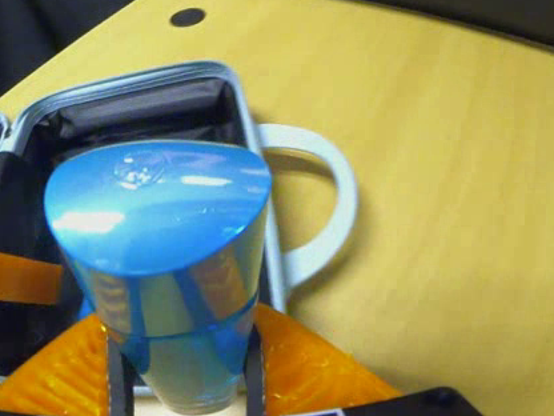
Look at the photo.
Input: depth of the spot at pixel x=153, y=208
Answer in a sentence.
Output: In camera coordinates, the spot at pixel x=153, y=208 has a depth of 7.3 cm.
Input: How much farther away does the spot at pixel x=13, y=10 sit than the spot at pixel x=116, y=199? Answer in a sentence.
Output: The extra depth of the spot at pixel x=13, y=10 over the spot at pixel x=116, y=199 is 69.7 cm.
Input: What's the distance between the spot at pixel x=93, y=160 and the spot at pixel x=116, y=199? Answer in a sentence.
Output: The actual distance between the spot at pixel x=93, y=160 and the spot at pixel x=116, y=199 is close to 1.4 cm.
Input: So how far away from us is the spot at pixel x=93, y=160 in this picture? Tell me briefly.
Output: The depth of the spot at pixel x=93, y=160 is 8.0 cm.
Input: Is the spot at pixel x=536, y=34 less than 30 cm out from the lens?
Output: no
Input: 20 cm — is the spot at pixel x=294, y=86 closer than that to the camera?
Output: no
